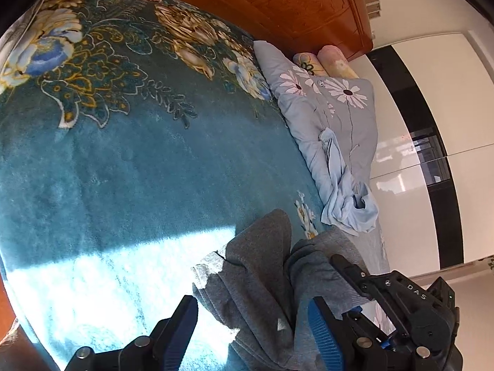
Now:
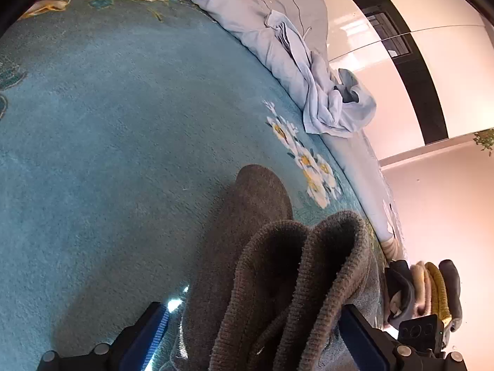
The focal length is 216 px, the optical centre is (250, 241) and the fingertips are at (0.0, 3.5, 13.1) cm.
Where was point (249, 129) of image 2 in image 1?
[282, 201]
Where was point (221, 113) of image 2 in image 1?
[270, 186]
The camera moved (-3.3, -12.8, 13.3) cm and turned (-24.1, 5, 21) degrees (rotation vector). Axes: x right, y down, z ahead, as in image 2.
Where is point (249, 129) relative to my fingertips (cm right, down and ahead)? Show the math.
In image 1: (282, 201)
Lens distortion: too large to triangulate
Depth by eye ≈ 22.3 cm
Right of the camera ≈ -0.1 cm
Down from the camera ≈ -12.8 cm
From the fingertips = (right, down, depth) - fingertips = (-0.1, -12.8, 22.3) - (0.0, 3.5, 13.1) = (-0.1, -16.3, 9.2) cm
Between the fingers? no
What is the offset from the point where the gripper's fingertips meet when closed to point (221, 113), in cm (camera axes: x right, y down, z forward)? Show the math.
In image 1: (270, 186)
Lens distortion: too large to triangulate
Depth by eye ≈ 19.1 cm
Right of the camera ≈ -2.9 cm
Down from the camera ≈ -13.1 cm
From the fingertips = (right, down, depth) - fingertips = (-2.9, -13.1, 19.1) - (0.0, 3.5, 13.1) = (-2.9, -16.6, 6.0) cm
Between the fingers? no
